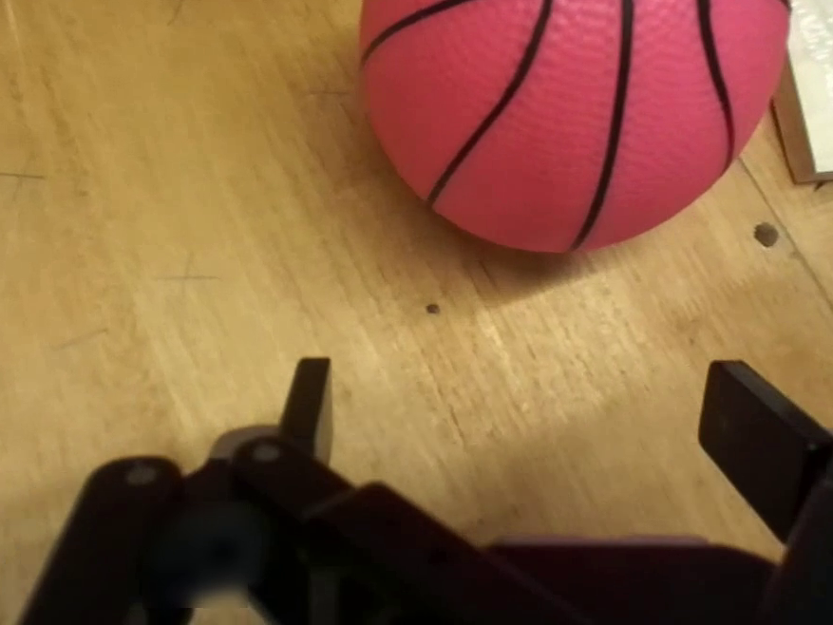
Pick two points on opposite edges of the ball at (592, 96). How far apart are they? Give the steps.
True size ≈ 10.4 cm
Edges: (365, 96), (770, 96)
Apparent size = 770 - 365 = 405 px
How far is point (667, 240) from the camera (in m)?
0.257
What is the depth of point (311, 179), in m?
0.247
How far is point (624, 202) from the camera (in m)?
0.178
